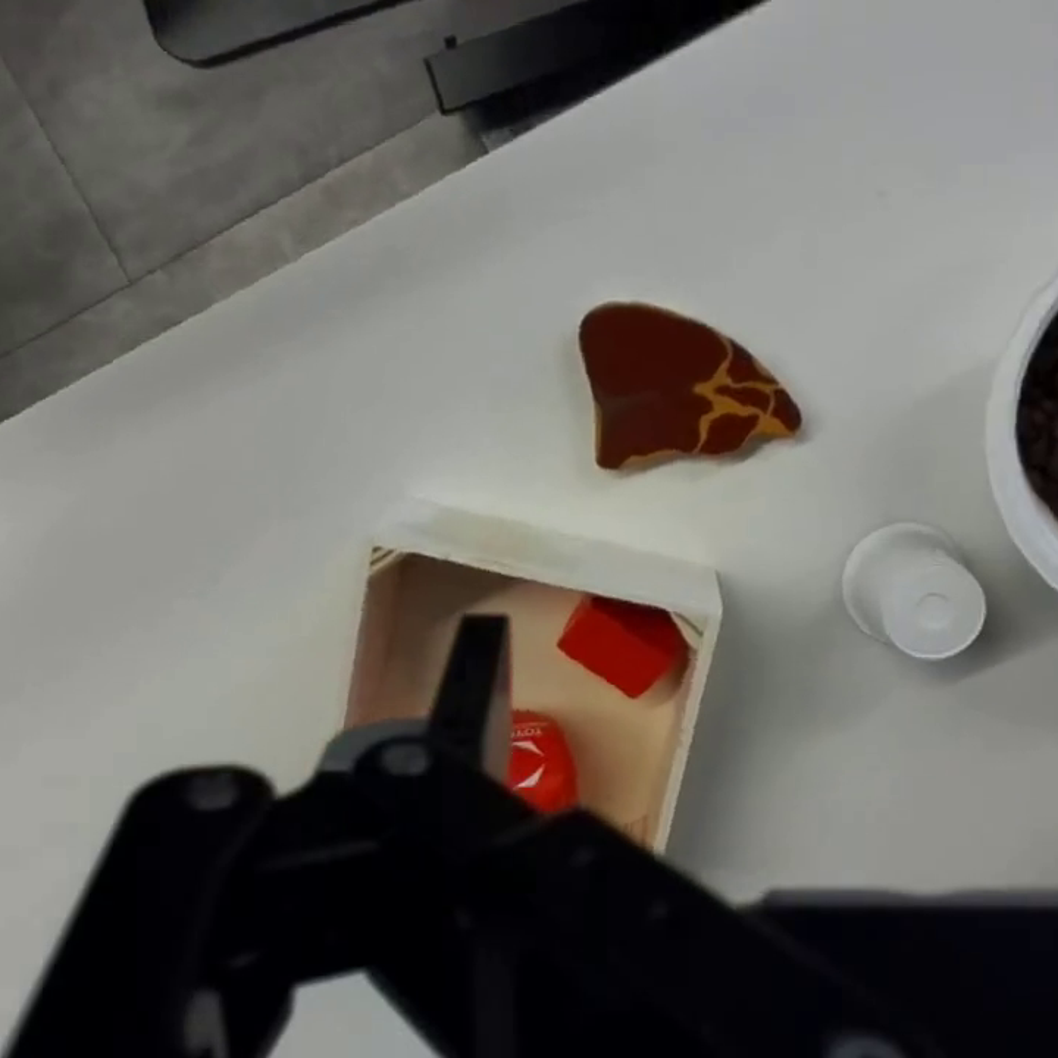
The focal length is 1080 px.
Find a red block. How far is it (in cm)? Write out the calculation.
Pixel: (619, 641)
Endpoints: (577, 607), (670, 670)
Size in the image = sqrt((670 - 577)^2 + (670 - 607)^2) = 112 px
Physical size: about 4.4 cm
Distance from the camera = focal length * physical size / size in the image = 1080 * 4.4 / 112 = 42.4 cm
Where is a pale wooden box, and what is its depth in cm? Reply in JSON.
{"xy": [423, 582], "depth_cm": 45.1}
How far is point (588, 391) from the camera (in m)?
0.431
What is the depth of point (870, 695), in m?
0.449
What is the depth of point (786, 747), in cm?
45.7
